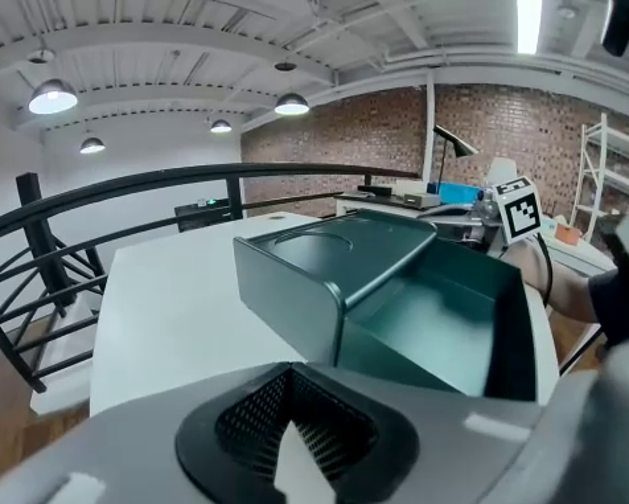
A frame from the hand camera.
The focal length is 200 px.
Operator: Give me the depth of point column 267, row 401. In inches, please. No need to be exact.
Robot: Roughly 3 in.
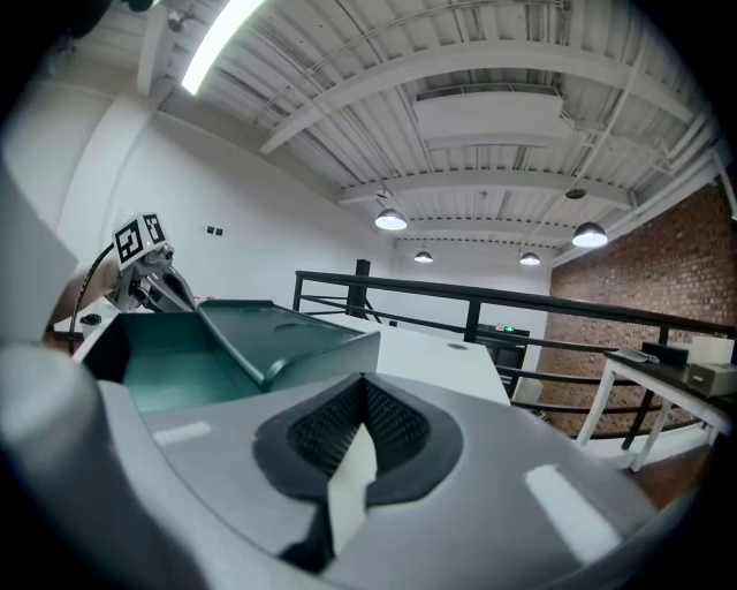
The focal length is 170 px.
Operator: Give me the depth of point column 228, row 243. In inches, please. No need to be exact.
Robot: Roughly 65 in.
